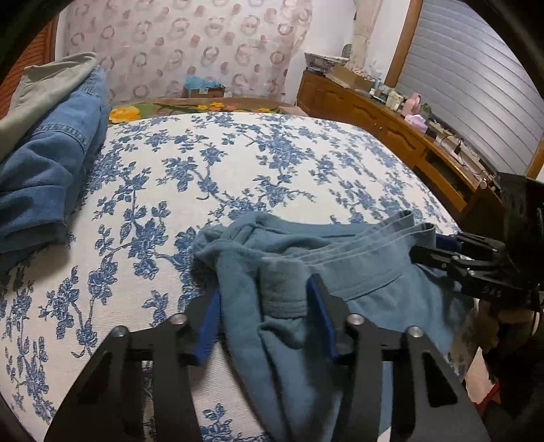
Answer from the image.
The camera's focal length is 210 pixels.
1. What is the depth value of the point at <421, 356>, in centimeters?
4.9 centimeters
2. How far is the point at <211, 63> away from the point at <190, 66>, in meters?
0.193 meters
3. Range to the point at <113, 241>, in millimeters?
130 millimeters
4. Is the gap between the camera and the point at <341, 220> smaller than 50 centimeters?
yes
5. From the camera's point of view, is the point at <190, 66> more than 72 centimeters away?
yes
